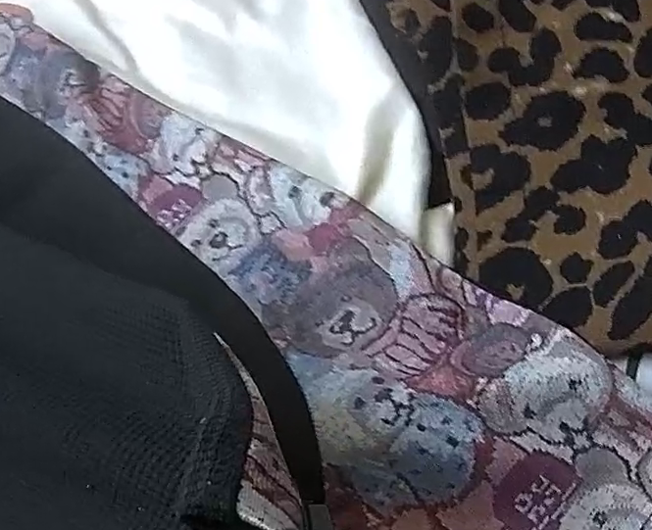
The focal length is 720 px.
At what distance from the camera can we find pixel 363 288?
253 millimetres

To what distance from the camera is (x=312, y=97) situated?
31.2 centimetres

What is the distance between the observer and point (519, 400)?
0.691 ft

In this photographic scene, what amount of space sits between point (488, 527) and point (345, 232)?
0.377ft

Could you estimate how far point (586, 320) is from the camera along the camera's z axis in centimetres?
22.7

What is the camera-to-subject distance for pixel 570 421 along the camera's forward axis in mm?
207

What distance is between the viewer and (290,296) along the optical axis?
25.7 cm

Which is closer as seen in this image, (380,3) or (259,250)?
(259,250)

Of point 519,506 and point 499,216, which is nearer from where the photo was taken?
point 519,506

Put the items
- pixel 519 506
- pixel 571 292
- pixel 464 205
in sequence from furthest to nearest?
pixel 464 205 > pixel 571 292 > pixel 519 506

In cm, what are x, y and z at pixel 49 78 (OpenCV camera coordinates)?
(-13.1, -9.3, 32.6)

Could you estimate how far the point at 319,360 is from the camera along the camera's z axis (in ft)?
0.776

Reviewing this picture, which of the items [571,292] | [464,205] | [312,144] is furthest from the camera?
[312,144]

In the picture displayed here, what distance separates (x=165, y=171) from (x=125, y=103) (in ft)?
0.142

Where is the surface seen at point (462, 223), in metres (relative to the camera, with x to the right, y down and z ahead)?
(0.050, -0.016, 0.263)

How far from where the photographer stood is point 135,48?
0.353 meters

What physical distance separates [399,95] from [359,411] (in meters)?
0.136

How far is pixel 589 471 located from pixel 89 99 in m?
0.261

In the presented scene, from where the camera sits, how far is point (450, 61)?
10.21 inches

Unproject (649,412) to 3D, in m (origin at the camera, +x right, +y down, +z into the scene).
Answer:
(0.099, 0.043, 0.202)

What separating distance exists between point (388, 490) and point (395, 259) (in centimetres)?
8.1

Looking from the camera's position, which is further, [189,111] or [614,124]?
[189,111]

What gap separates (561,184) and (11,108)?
25.5 centimetres
